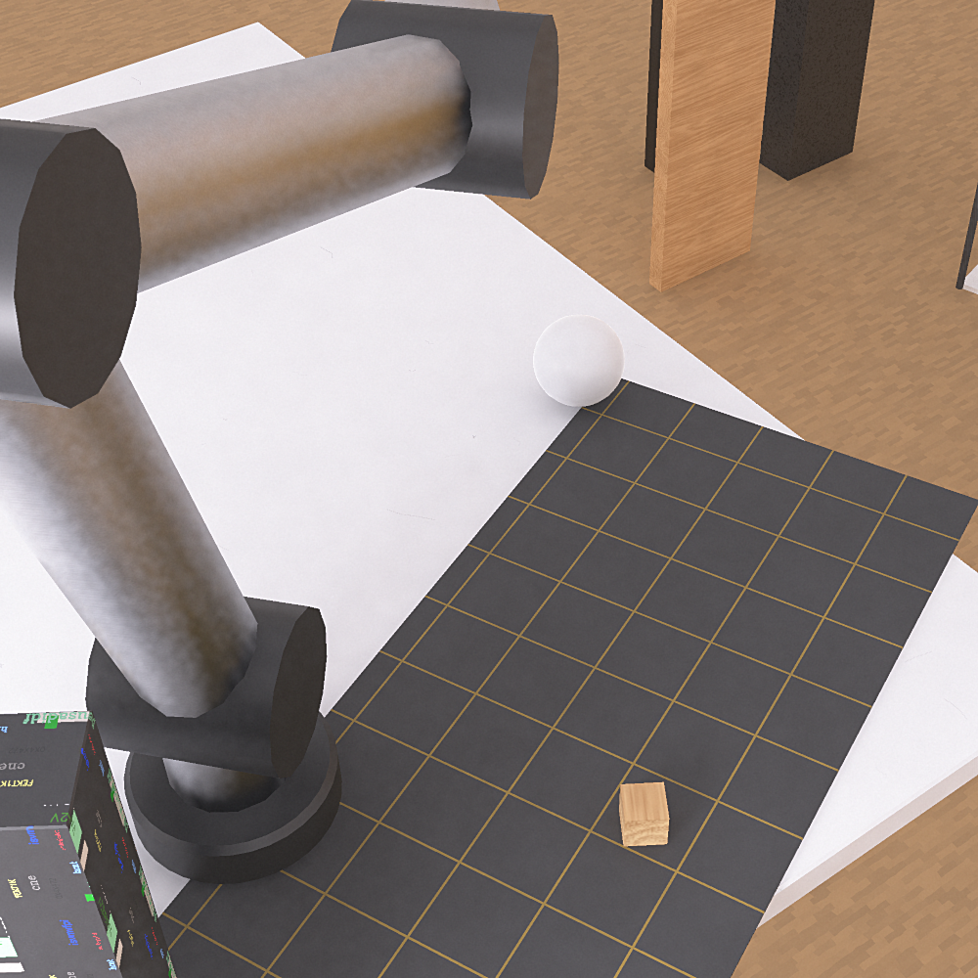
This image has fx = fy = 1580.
Query: Could you check which is nearer to the camera, the ball at (579,360) or the block at (644,814)?
Result: the block
Query: between point (562,206) and point (508,793) which is further from camera
Result: point (562,206)
Query: Next, the distance between the ball at (579,360) and point (951,787).
Result: 38.6 cm
Query: Estimate how far the block at (644,814) lies from point (15,700) in the physical scene.
Result: 39.7 cm
Query: camera to point (15,700) distance pls
Result: 98.2 cm
